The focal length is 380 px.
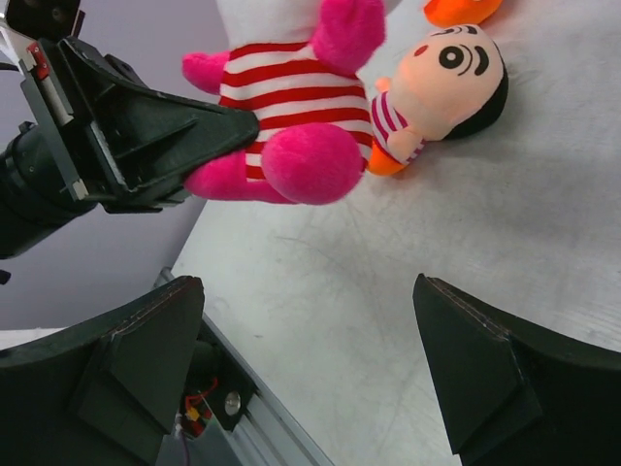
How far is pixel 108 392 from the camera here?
0.082 m

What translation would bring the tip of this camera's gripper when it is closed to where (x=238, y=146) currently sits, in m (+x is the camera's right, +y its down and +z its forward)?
(-0.035, -0.065, 0.059)

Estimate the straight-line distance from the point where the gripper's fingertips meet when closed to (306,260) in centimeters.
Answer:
35.1

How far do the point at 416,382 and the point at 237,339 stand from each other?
278 millimetres

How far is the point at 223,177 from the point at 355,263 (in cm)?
26.4

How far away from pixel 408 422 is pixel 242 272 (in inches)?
13.14

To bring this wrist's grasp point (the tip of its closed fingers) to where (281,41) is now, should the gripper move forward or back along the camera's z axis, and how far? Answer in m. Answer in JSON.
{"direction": "forward", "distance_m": 0.029}

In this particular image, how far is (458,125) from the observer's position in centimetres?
36.0

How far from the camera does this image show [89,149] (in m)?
0.210

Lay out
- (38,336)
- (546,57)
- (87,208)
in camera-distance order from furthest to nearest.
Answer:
(38,336) > (546,57) > (87,208)

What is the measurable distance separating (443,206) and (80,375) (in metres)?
0.369

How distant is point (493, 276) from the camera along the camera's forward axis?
0.331m

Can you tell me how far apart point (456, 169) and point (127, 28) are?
564mm

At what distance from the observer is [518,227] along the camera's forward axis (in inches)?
13.02

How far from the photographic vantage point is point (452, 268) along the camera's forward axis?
1.176ft

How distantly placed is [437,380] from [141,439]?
0.289ft

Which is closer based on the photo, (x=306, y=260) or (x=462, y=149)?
(x=462, y=149)

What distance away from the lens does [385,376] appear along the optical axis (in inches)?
14.38

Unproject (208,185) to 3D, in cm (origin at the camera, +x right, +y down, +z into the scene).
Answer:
(-5.5, -2.5, 21.0)

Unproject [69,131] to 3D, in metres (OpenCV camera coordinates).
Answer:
(-0.131, -0.055, 0.207)

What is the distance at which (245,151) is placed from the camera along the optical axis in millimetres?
209

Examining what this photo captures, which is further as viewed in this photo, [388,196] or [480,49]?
[388,196]

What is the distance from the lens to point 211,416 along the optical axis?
1.683 ft

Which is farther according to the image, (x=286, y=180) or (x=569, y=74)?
(x=569, y=74)

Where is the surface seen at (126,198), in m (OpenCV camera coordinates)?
(-0.100, -0.018, 0.209)

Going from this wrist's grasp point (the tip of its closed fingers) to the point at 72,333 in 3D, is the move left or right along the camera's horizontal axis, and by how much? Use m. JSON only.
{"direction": "left", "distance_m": 0.052}

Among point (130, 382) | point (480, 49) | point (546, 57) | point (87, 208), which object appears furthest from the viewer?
point (546, 57)
